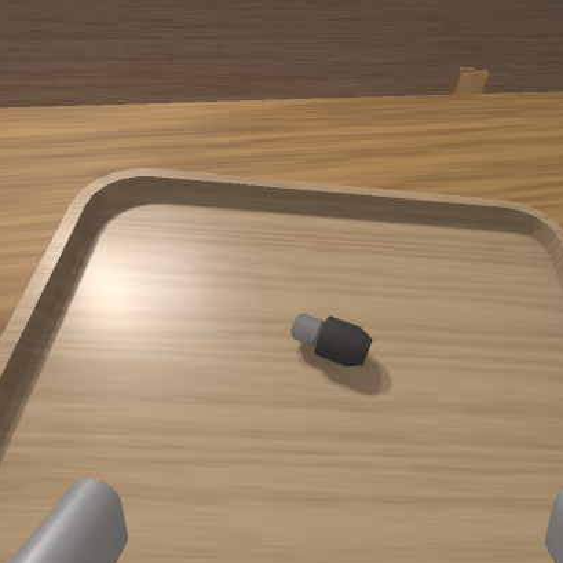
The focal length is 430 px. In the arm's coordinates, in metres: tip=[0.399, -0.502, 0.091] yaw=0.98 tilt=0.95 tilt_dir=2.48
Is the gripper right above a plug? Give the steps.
Plug: pixel (333, 339)
Spot straight below the gripper: (315, 552)
Error right in the picture: about 0.003 m
Error up in the picture: about 0.082 m
Picture right, in the arm's axes = (cos(yaw), sin(yaw)) = (cos(0.98), sin(0.98)) = (0.557, 0.830)
Picture up, in the arm's axes = (-sin(yaw), cos(yaw)) = (-0.830, 0.557)
Move = error right * picture right + error up * picture up = 0.003 * (0.557, 0.830) + 0.082 * (-0.830, 0.557) = (-0.066, 0.048) m
Goal = tip + move = (0.399, -0.502) + (-0.066, 0.048) = (0.333, -0.454) m
Length of the move = sqrt((-0.066)^2 + 0.048^2) = 0.082 m
Lined up (within 0.02 m)? 0.082 >= 0.02, so no
